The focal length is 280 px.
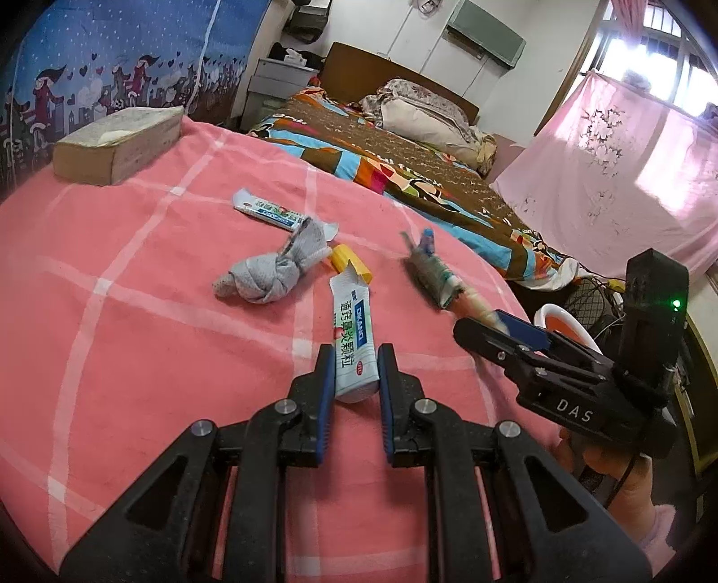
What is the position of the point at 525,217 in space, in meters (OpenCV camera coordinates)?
(0.997, -0.396, 1.348)

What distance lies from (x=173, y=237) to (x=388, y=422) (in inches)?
5.76

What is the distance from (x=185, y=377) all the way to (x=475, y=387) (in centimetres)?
14.9

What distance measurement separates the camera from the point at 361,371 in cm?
10.6

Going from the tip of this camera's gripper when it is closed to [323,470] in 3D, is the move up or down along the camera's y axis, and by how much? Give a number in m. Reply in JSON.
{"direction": "down", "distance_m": 0.037}

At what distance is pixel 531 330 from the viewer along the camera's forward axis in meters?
0.18

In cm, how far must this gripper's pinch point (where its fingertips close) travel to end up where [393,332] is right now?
3.2

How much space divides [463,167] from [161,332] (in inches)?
76.49

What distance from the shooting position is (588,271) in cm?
73.7

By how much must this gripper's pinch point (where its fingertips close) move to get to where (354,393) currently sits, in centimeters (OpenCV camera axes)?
(0.0, 0.9, -2.5)

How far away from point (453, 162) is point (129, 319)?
6.439ft

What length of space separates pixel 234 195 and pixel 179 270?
76 mm

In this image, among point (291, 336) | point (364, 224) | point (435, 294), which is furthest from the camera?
point (364, 224)

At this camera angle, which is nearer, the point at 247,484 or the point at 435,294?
the point at 247,484

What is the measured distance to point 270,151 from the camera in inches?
10.15

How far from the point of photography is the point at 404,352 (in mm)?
143

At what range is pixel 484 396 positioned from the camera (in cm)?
13.9

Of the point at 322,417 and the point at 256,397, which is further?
the point at 256,397

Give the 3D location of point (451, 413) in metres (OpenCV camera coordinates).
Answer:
(0.028, 0.038, 0.071)

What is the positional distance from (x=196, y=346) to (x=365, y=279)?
0.322 ft

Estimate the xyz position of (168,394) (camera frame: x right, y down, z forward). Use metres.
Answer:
(-0.073, 0.043, 0.084)

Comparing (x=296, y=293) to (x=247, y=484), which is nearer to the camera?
(x=247, y=484)

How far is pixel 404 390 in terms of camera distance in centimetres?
8.6

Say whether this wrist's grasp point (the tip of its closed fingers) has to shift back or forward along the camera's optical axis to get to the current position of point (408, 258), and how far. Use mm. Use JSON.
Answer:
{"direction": "forward", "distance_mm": 87}

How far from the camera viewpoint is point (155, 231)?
5.16 inches

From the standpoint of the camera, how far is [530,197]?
134.0 cm

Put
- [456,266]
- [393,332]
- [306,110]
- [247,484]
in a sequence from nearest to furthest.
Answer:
1. [247,484]
2. [393,332]
3. [456,266]
4. [306,110]
